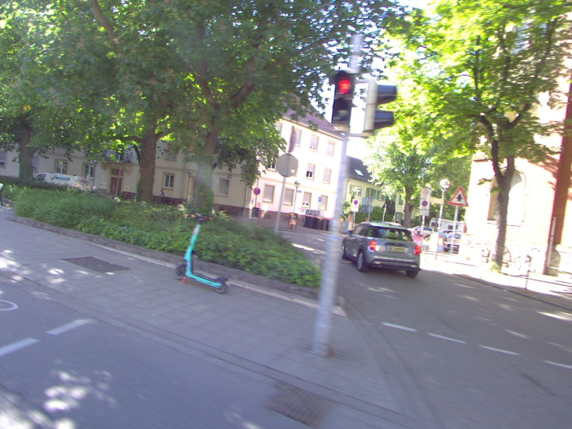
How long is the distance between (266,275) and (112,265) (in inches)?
122

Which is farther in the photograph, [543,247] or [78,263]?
[543,247]

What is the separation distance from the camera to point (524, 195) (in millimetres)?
15992

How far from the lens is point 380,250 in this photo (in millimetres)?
9627

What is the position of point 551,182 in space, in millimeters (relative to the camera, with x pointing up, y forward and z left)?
(1295, 14986, -11354)

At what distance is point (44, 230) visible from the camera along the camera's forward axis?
938cm

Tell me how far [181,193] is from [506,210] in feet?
101

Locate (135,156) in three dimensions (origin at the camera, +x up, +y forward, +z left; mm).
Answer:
(6073, 38540, 16251)

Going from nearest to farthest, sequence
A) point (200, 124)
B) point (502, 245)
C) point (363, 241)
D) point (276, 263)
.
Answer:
point (276, 263)
point (200, 124)
point (363, 241)
point (502, 245)

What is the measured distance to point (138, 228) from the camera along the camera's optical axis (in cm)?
915

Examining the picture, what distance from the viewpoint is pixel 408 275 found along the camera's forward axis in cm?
1051

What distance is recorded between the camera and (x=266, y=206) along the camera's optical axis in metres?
35.0

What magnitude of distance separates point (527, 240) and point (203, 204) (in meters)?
14.3

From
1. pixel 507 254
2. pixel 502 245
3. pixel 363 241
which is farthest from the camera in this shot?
pixel 507 254

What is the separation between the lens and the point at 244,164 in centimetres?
2825

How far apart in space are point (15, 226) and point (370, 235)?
9.74 m

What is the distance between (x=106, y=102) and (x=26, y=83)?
138cm

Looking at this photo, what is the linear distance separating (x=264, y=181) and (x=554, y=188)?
24.0m

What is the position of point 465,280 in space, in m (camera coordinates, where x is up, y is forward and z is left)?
(-2.05, 11.29, -5.81)

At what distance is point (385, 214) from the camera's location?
4864 cm

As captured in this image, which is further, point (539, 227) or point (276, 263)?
point (539, 227)

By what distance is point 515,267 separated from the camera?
52.3 feet
